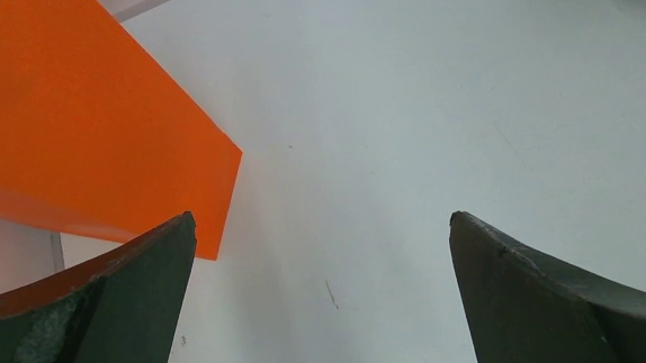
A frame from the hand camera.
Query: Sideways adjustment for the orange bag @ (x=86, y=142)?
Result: left: 12.7 centimetres
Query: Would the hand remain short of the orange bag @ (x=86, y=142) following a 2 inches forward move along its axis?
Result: yep
